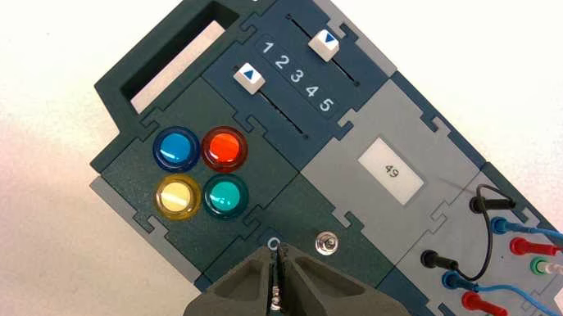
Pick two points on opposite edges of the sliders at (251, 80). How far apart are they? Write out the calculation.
True size: about 1.9 cm
Endpoints: (240, 69), (259, 88)
Size in pixels = sqrt((259 - 240)^2 + (88 - 69)^2) = 27 px
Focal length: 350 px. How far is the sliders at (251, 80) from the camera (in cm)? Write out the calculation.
Depth = focal length * true size / size in pixels = 350 * 1.9 / 27 = 24.6 cm
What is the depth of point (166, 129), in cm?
24.8
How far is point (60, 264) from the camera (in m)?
0.33
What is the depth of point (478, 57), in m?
0.38
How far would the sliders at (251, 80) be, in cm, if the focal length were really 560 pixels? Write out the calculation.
Depth = focal length * true size / size in pixels = 560 * 1.9 / 27 = 39.4 cm
